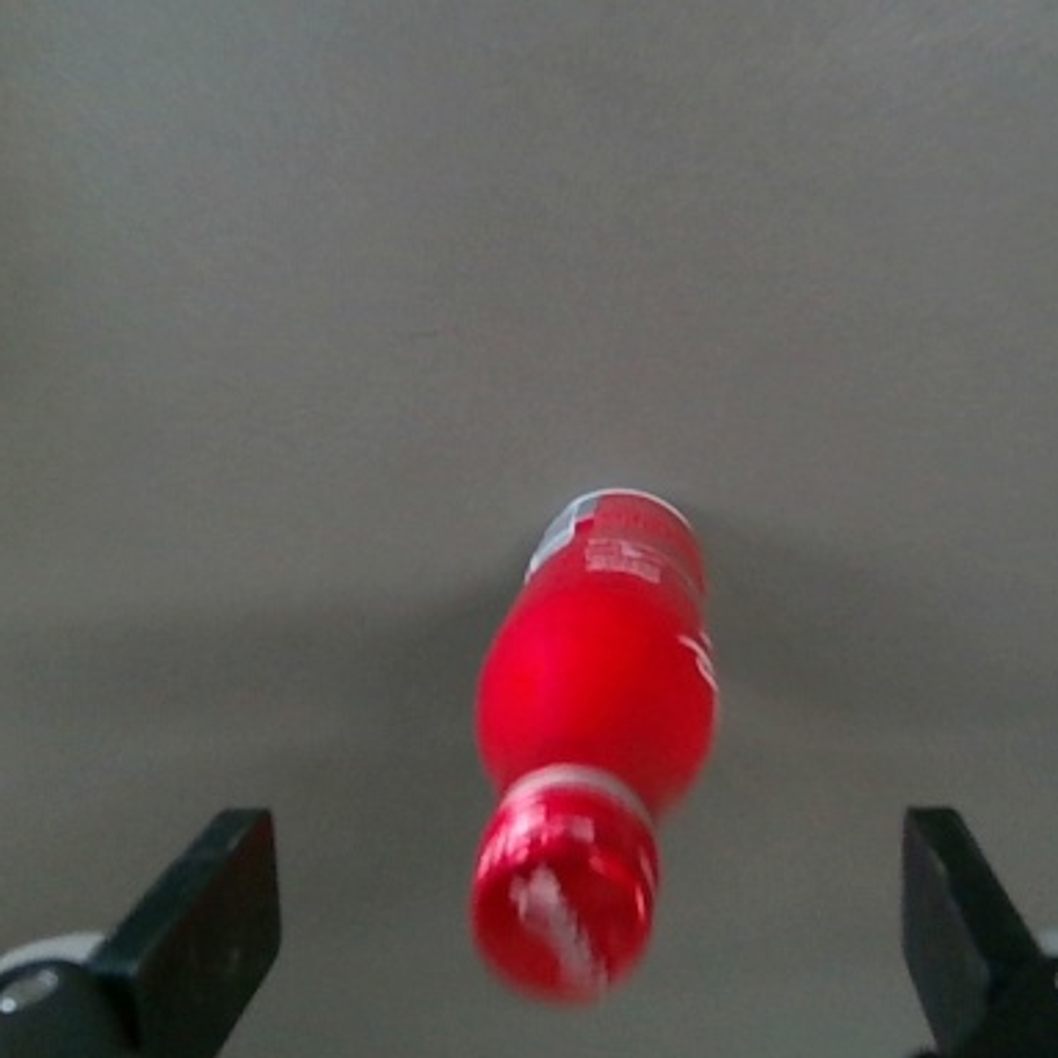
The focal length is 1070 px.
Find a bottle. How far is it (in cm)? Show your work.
Pixel: (598, 694)
Endpoints: (479, 709), (694, 777)
Size in the image = √((694 - 479)² + (777 - 709)²) = 225 px
True size ≈ 4.2 cm
Distance = focal length · true size / size in the image = 1070 · 4.2 / 225 = 20.0 cm
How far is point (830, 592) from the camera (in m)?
0.32
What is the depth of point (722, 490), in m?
0.32
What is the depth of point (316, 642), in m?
0.33
